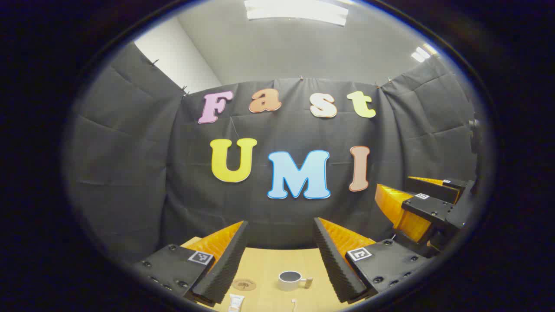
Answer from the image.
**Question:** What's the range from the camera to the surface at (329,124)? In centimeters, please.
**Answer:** around 107.1 centimeters

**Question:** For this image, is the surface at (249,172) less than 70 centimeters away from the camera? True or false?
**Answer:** false

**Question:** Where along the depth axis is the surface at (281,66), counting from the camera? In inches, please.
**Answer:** around 104.9 inches

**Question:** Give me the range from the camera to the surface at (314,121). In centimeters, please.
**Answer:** around 109.7 centimeters

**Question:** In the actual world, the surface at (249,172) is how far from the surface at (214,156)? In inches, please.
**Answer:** around 13.6 inches

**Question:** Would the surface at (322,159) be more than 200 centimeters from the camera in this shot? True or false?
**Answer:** false

